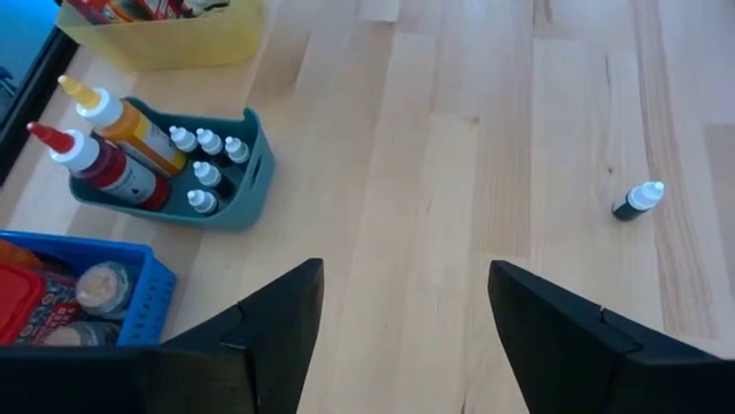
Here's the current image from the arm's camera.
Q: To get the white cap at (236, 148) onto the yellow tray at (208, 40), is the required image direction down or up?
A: up
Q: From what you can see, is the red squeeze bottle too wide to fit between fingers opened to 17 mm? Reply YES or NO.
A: YES
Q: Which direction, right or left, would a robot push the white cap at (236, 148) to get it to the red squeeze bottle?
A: left
